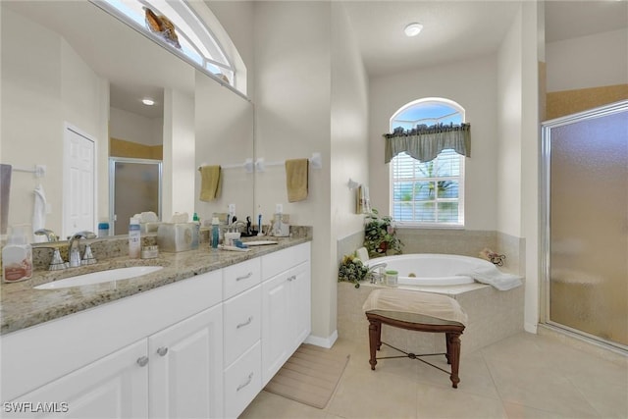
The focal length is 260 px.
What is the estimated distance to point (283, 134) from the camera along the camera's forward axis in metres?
2.25

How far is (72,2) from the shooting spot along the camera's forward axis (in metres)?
1.16

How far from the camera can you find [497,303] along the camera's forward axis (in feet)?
7.33

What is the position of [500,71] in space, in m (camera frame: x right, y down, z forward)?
(2.26, -1.67, 3.11)

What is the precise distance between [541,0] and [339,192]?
257 centimetres

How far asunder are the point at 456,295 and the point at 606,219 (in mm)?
1360

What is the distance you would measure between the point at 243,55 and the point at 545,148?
2861mm

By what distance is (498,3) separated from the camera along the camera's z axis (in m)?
2.43

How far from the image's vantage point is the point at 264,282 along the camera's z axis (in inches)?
59.7

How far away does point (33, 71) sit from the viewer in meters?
1.03

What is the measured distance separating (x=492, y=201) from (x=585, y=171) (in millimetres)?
1139

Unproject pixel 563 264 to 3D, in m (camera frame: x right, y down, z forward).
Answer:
(2.21, 0.49, 2.28)

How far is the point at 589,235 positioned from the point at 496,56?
241 cm

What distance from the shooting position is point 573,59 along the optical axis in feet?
9.62

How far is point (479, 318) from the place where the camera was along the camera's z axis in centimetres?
212

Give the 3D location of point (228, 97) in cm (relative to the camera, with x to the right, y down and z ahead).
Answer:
(-70, -92, 211)

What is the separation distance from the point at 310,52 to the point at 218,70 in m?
0.78

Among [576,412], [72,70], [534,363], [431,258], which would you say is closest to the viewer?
[72,70]

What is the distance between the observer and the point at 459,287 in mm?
2182

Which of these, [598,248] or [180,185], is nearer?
[180,185]

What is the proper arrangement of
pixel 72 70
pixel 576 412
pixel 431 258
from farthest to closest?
pixel 431 258 → pixel 576 412 → pixel 72 70

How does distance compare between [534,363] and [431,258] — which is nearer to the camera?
[534,363]
